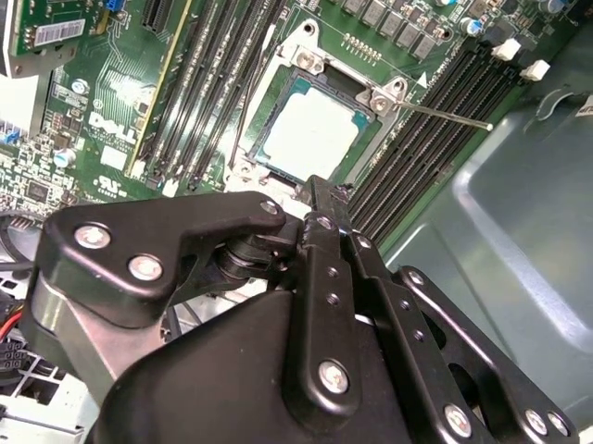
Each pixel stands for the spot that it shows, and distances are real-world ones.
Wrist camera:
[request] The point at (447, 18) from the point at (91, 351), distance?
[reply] 0.202 m
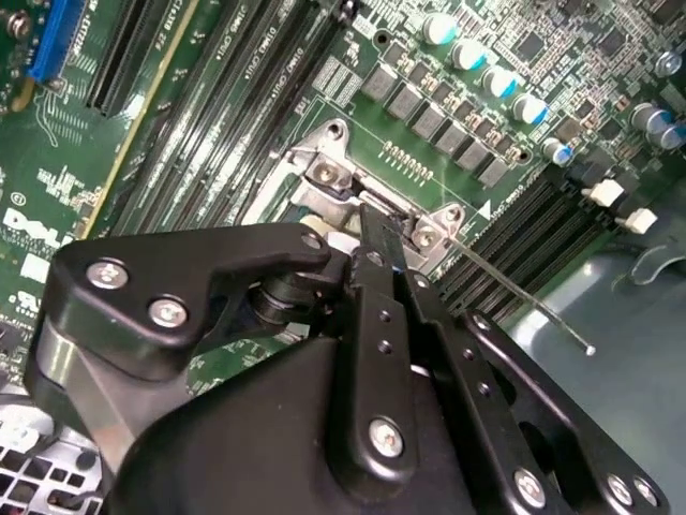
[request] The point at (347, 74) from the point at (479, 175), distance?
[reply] 0.058 m
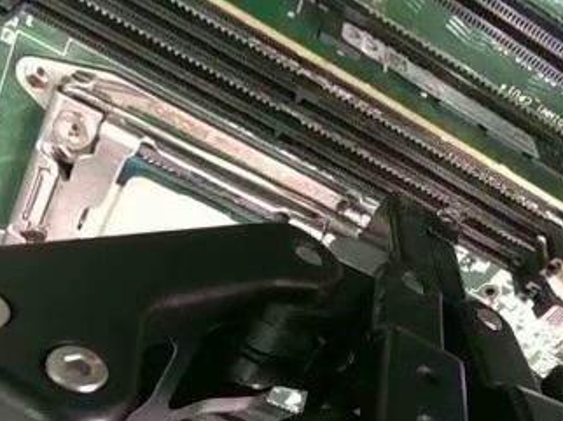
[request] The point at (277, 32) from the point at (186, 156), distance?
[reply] 0.058 m
